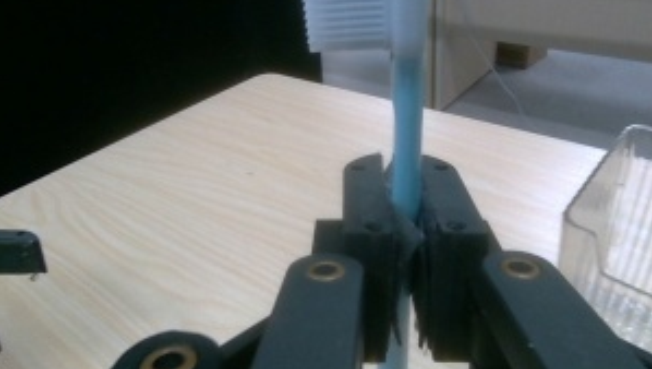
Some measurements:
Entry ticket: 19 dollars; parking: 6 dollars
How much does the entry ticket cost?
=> The entry ticket costs 19 dollars.
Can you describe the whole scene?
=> A black robot gripper is holding a light blue toothbrush with a white head above a pale wood-grain table. A clear plastic container sits at the right, and part of another black device shows at the left edge. Behind the table there is a dark area on the left and a grey floor on the right.
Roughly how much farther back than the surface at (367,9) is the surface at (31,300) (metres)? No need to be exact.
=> 0.28 meters
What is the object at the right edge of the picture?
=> It is a clear, see-through plastic container.
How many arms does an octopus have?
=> Eight arms
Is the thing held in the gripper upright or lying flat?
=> It is being held upright.
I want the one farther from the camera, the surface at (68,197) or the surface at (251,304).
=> the surface at (68,197)
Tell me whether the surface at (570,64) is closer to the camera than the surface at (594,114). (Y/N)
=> N
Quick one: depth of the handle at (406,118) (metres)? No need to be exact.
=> 0.08 meters
